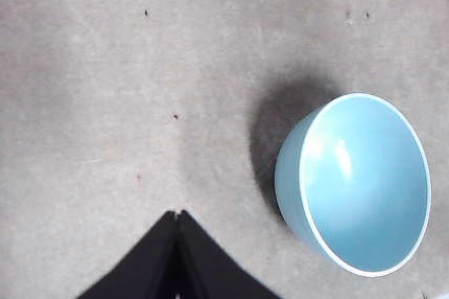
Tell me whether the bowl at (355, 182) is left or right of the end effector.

right

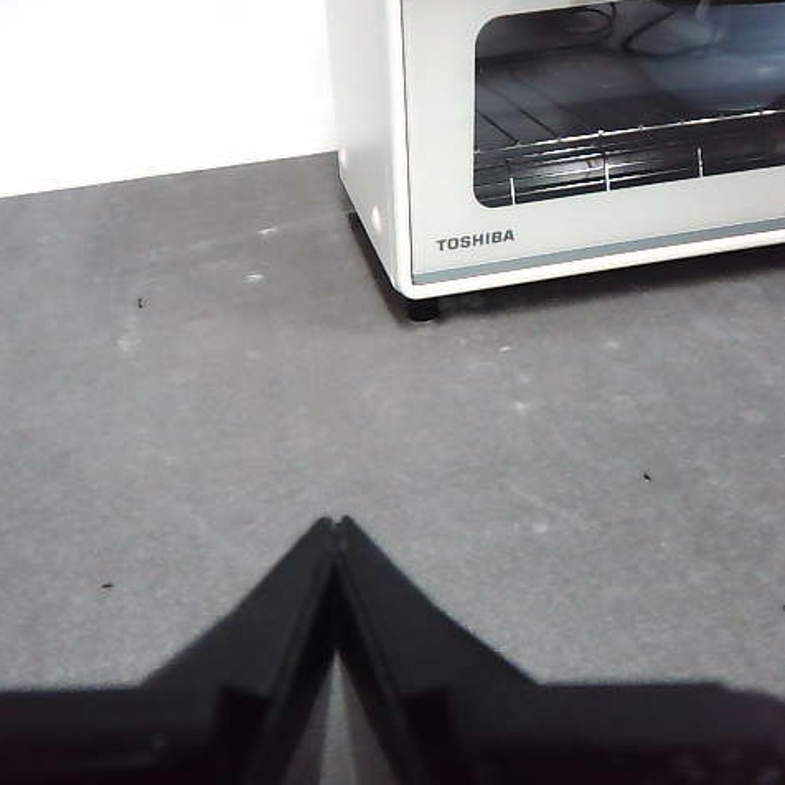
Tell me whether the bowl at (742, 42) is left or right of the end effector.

right

